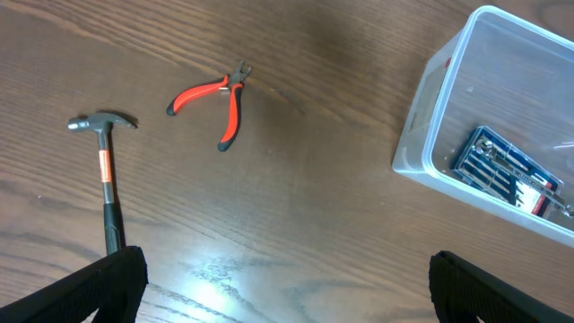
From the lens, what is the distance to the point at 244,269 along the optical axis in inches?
13.15

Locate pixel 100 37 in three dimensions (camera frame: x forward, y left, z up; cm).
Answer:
(34.4, 22.4, 14.9)

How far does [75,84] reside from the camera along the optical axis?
0.336m

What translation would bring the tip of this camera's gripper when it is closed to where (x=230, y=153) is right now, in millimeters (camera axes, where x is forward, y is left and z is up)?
(250, 67, 43)

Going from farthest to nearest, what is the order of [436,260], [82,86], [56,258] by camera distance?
1. [82,86]
2. [56,258]
3. [436,260]

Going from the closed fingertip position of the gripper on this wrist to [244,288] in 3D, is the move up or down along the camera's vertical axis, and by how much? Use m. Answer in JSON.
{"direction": "down", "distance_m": 0.111}

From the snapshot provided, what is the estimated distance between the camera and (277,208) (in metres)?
0.345

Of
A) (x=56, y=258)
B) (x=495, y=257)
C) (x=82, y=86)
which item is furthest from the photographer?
(x=495, y=257)

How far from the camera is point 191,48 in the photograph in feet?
1.159

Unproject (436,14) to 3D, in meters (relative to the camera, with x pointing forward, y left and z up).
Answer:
(0.391, -0.200, 0.199)

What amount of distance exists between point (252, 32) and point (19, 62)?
0.271 m

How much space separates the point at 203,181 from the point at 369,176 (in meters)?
0.201

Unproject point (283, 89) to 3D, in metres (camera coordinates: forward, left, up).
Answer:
(0.359, 0.006, 0.090)

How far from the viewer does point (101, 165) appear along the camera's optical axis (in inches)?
12.74

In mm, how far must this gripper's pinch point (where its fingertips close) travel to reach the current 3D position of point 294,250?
256

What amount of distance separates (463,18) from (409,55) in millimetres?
99

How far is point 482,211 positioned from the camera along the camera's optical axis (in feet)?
1.210

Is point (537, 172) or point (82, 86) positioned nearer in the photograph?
point (82, 86)

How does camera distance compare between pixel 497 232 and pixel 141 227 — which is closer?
pixel 141 227

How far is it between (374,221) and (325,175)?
0.082m

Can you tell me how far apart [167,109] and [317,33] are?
0.208 meters

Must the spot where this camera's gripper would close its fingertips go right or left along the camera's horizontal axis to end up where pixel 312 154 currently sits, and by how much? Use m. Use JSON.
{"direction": "right", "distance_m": 0.030}

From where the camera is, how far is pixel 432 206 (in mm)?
363

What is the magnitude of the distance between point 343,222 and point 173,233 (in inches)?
7.78

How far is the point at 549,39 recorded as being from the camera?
290mm

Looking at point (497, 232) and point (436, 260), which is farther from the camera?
point (497, 232)

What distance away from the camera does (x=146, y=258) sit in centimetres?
32.5
